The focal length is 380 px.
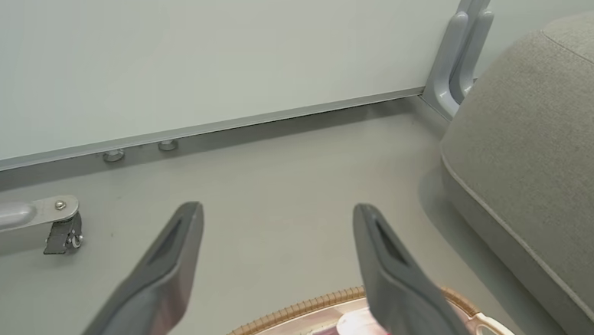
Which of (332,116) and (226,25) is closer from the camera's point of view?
(226,25)

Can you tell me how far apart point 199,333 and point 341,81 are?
508mm

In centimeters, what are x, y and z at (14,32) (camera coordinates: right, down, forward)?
(-35.3, -17.0, 44.5)

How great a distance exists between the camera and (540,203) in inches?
18.05

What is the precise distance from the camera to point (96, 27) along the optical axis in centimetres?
48.5

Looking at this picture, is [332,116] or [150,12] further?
[332,116]

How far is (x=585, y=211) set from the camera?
414 mm

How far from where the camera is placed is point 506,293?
1.864ft

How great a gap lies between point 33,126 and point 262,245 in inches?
15.40

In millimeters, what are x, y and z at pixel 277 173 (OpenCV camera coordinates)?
(-36, 11, 702)

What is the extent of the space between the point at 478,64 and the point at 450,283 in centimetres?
52.3

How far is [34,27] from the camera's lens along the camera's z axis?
451 mm

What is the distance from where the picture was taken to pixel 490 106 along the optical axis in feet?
1.672

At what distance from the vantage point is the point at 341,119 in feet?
2.793

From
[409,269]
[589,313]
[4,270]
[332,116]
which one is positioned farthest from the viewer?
[332,116]

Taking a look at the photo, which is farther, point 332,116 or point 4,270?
point 332,116

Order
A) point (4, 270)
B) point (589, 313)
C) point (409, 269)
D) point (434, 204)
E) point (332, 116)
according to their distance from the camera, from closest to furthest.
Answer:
point (409, 269), point (589, 313), point (4, 270), point (434, 204), point (332, 116)

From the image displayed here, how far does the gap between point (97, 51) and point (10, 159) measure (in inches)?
9.09

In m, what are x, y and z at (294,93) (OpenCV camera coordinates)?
(-0.005, -0.136, 0.703)

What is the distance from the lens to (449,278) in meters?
0.576

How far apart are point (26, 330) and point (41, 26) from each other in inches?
15.45

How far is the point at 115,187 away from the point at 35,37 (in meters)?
0.267

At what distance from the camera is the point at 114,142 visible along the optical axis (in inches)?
23.89
